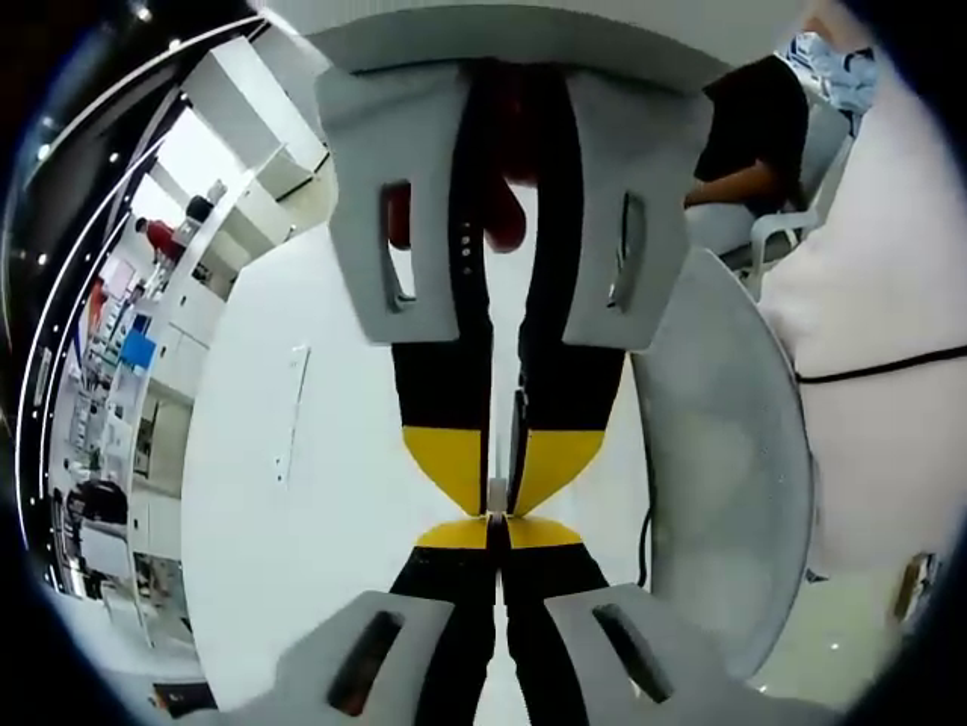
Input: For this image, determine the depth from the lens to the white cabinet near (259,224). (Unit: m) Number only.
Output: 2.145
